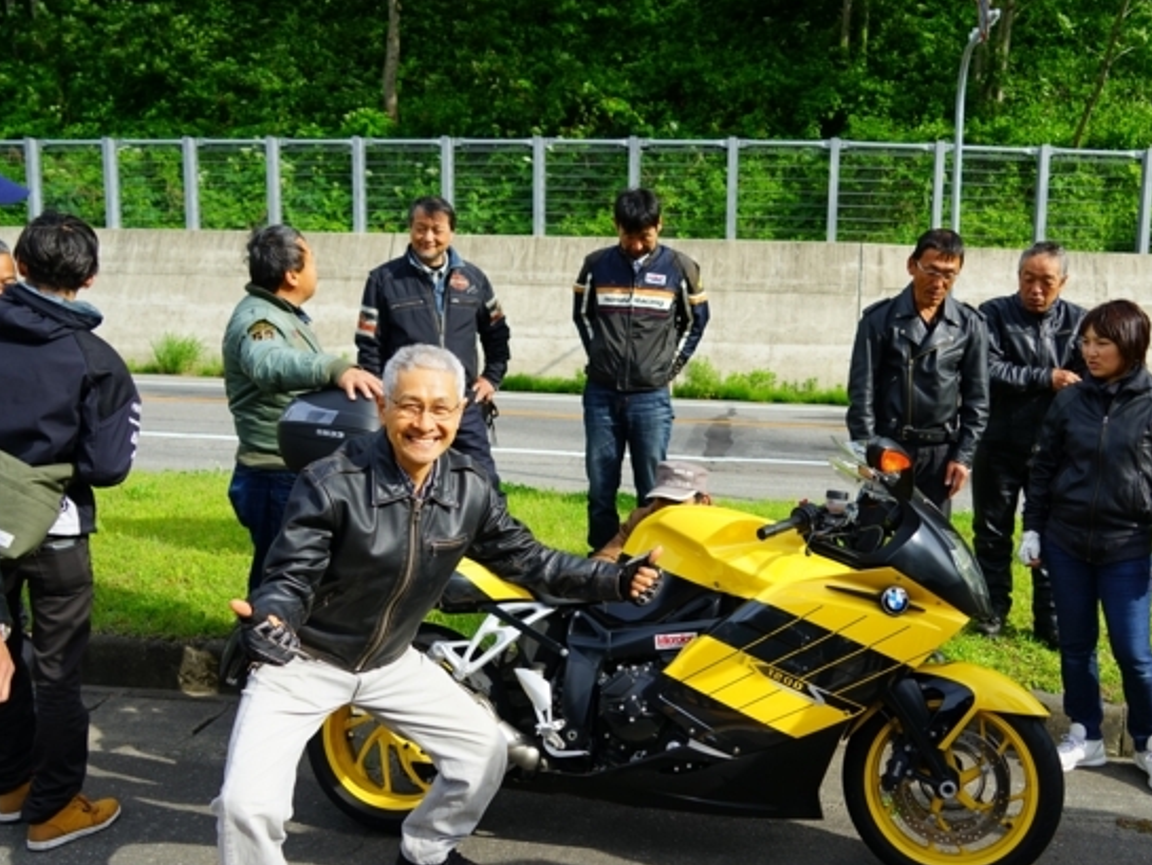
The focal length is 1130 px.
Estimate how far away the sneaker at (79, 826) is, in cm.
331.9
